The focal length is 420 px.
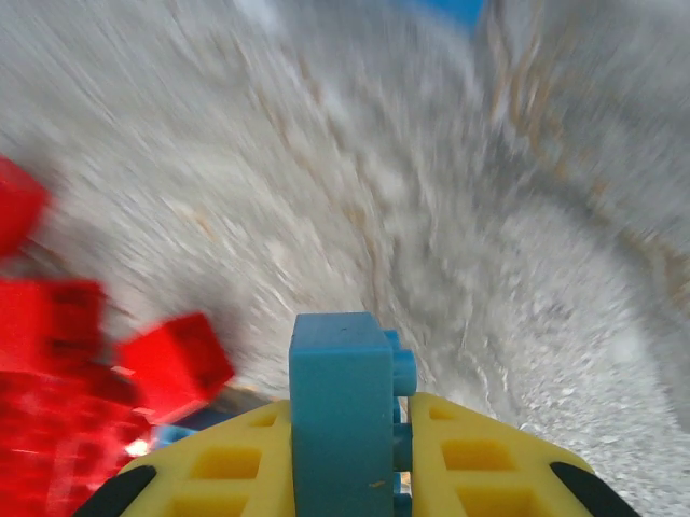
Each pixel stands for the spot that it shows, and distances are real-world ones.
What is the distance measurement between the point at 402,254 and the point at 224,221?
0.073 m

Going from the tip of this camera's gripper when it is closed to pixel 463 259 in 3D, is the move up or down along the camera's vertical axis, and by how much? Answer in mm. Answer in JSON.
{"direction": "up", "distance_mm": 35}

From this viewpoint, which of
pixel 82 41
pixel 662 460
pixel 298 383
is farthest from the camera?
pixel 82 41

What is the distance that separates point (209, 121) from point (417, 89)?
8.5 centimetres

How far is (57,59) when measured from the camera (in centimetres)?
17.8

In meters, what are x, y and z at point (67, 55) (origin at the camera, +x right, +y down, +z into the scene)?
(-0.119, -0.087, 0.177)

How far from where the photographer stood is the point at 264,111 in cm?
16.9

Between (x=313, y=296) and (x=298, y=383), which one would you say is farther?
(x=313, y=296)

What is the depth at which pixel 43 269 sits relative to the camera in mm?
177

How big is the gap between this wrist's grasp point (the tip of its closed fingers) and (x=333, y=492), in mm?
18

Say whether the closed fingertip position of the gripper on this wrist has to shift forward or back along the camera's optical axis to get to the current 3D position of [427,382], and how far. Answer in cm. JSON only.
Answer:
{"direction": "forward", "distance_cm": 6.9}

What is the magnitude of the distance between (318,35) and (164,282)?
0.388 ft

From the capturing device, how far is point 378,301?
0.539 ft

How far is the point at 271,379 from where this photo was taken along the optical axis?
0.551 feet

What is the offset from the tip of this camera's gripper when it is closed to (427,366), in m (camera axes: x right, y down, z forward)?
(0.030, 0.006, 0.069)

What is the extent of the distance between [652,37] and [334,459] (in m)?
0.185

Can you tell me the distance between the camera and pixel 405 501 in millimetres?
80

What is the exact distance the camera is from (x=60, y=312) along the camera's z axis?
151 millimetres

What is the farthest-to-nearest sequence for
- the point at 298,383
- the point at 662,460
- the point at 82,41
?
the point at 82,41 > the point at 662,460 > the point at 298,383

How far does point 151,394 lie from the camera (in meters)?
0.140

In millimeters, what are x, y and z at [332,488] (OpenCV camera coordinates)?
(-3, 42, 77)

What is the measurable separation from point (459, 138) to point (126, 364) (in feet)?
0.478

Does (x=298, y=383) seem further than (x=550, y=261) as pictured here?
No

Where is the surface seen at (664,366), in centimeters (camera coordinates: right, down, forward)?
(11.8, 4.0, 15.4)

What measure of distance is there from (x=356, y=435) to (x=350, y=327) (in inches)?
0.91

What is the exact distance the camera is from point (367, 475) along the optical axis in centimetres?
7.7

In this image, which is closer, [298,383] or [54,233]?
[298,383]
